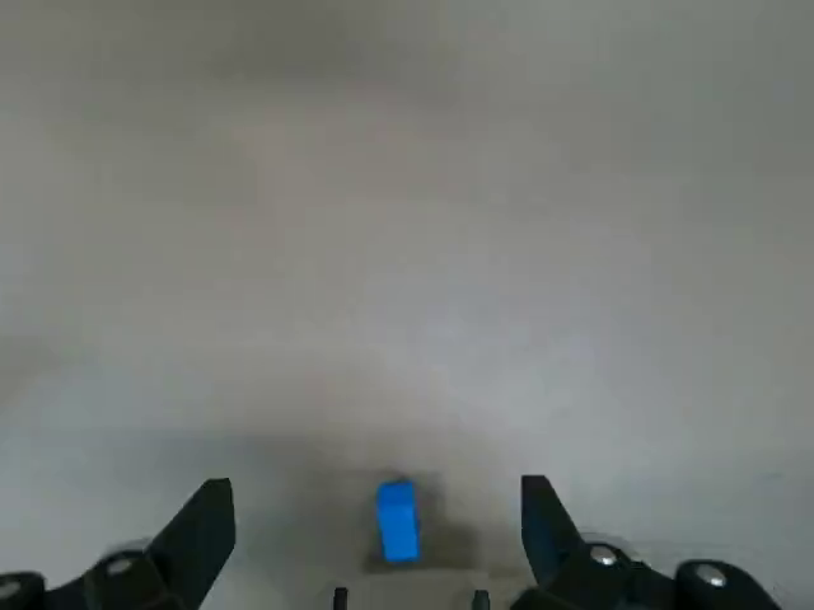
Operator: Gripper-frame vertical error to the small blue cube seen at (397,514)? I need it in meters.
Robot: down by 0.07m
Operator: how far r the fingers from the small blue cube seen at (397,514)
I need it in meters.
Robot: 0.12m
